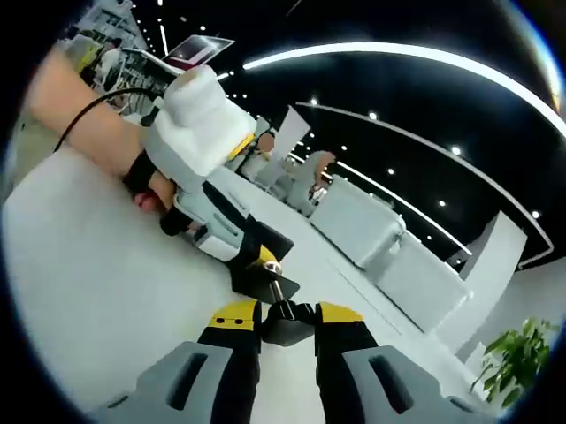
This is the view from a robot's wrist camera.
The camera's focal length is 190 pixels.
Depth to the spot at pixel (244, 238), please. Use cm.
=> Maybe 15.8 centimeters.
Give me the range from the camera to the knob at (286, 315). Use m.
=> The depth is 0.088 meters.
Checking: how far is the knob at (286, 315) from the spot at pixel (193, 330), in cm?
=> roughly 5.7 centimeters
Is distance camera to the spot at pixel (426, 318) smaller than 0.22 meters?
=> No.
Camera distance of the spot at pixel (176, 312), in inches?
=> Depth: 3.3 inches.
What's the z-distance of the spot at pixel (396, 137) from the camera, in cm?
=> That's 313.0 centimeters.
